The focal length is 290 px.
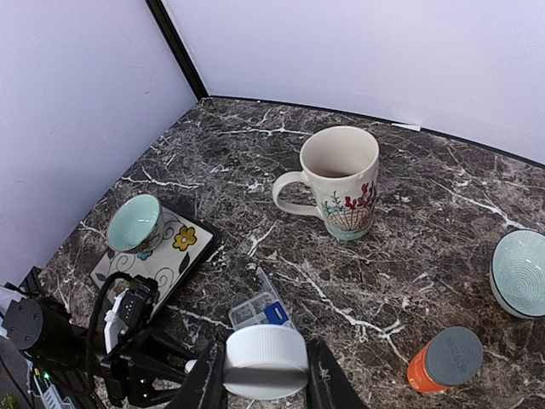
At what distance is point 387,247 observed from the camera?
1.236 feet

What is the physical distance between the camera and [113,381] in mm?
230

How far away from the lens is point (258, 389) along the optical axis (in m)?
0.082

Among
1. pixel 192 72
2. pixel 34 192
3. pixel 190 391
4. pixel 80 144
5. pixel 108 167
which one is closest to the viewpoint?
pixel 190 391

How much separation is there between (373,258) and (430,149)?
241 millimetres

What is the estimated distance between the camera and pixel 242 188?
1.762 ft

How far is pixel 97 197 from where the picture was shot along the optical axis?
0.723 metres

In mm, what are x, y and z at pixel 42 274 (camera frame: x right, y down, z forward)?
(-562, 175, 575)

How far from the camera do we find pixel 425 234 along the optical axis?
0.368 m

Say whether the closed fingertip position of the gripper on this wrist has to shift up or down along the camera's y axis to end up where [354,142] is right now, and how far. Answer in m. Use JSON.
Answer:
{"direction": "up", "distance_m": 0.131}

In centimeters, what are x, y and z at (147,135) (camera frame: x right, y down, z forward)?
(-34.4, -20.7, 79.6)

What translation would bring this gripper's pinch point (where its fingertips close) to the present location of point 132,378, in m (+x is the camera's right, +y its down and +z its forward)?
(-0.134, 0.123, 0.145)

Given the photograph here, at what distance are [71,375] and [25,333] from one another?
10.54 inches

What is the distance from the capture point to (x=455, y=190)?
1.288ft

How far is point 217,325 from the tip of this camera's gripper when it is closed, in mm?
318

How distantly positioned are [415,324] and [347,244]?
0.487 ft

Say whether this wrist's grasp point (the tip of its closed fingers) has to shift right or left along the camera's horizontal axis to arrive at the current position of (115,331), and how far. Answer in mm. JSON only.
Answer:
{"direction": "left", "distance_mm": 157}

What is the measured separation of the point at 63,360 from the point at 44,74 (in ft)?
2.055

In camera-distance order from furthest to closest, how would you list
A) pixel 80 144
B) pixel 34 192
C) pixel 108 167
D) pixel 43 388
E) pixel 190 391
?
pixel 108 167, pixel 80 144, pixel 34 192, pixel 43 388, pixel 190 391

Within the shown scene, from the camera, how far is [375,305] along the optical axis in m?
0.334

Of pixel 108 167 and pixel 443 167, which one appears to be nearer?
pixel 443 167

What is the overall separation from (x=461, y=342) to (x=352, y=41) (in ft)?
1.666

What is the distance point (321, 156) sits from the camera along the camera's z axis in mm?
362

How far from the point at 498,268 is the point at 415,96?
354mm

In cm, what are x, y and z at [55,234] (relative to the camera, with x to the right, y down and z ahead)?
(-56.4, 7.9, 64.8)

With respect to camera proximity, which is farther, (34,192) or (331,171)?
(34,192)
